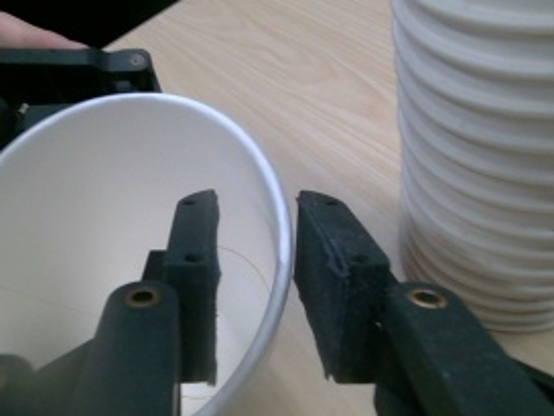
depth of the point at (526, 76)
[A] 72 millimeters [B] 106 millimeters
[B]
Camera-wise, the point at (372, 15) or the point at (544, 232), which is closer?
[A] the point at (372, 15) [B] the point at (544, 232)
[B]
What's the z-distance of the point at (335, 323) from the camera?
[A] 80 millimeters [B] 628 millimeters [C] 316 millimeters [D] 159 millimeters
[A]
